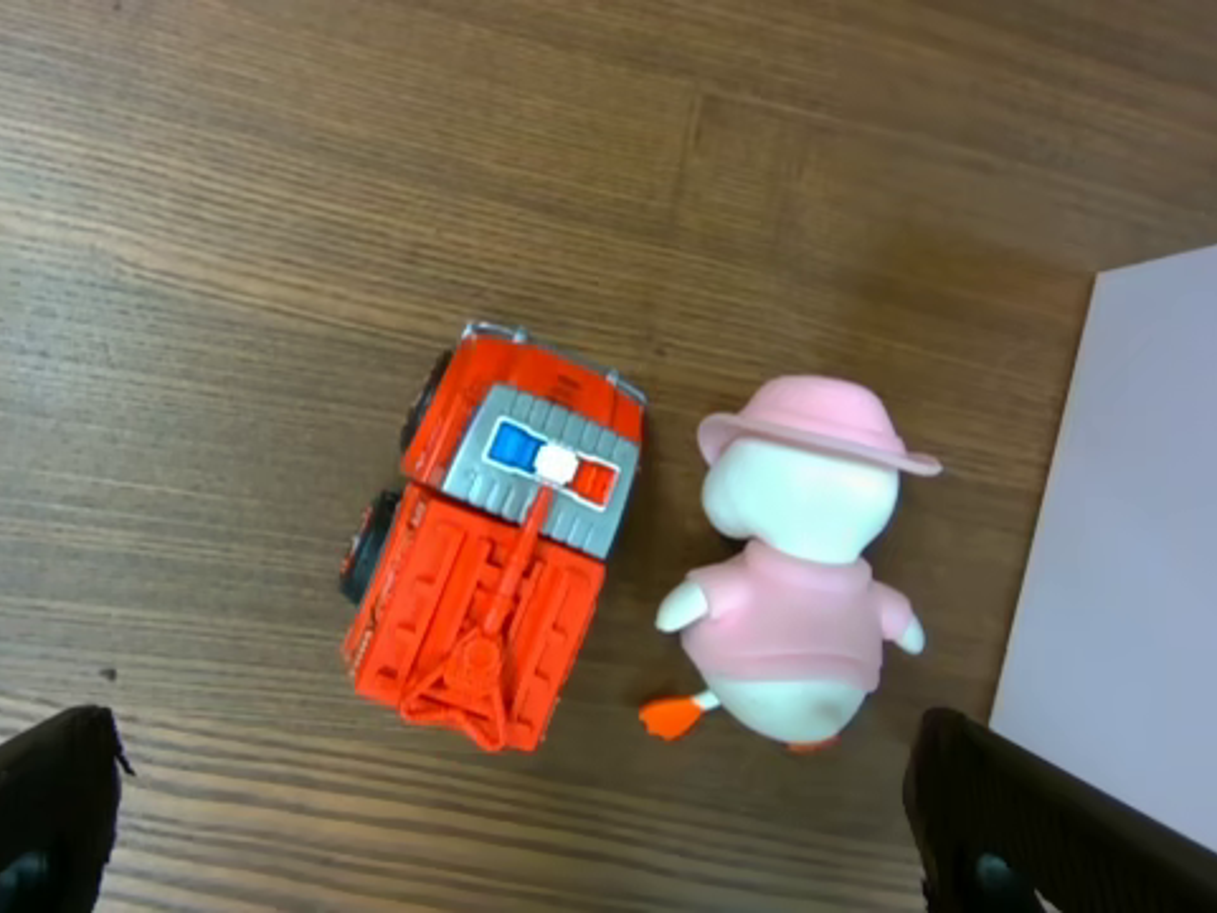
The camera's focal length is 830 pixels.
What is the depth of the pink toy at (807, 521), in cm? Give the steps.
True size ≈ 9.9 cm
Edge pixels: (773, 736), (831, 378)
Size in the image = √((831 - 773)² + (736 - 378)²) = 363 px
Depth = focal length · true size / size in the image = 830 · 9.9 / 363 = 22.6 cm
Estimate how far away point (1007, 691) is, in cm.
27.2
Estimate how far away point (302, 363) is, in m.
0.239
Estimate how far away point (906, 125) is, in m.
0.272
